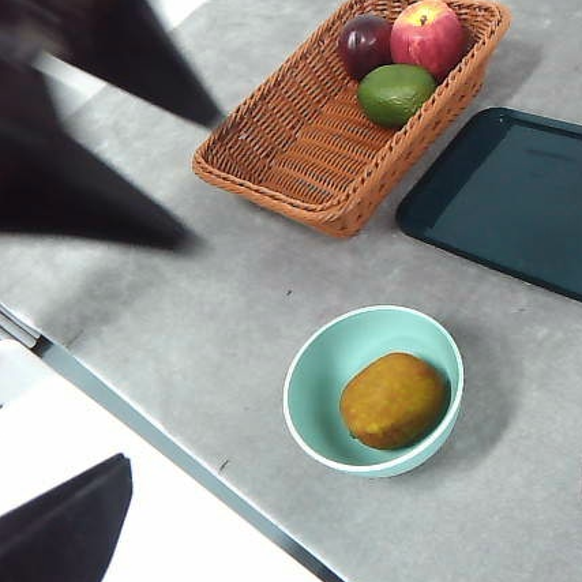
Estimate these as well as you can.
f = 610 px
<question>To push the brownish-orange fruit off the nearer of the photo's left and right edges, which side of it do I poke, left or right?</question>
<answer>Left</answer>
<question>In a list sorted by increasing x-coordinate, would an object exactly at the image centre come before or after the brownish-orange fruit?</question>
<answer>Before</answer>
